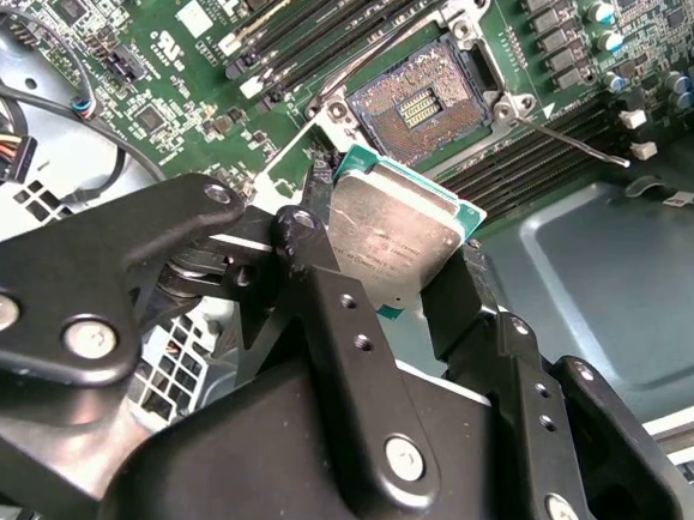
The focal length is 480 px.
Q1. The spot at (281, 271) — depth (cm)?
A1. about 11.0 cm

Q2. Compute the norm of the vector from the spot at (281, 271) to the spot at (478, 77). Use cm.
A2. about 17.3 cm

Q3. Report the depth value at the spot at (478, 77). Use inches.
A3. about 9.1 in

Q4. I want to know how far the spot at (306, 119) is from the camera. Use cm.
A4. about 24.7 cm

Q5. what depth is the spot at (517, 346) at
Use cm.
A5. about 10.9 cm

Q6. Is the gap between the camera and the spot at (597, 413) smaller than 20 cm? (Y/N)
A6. Y

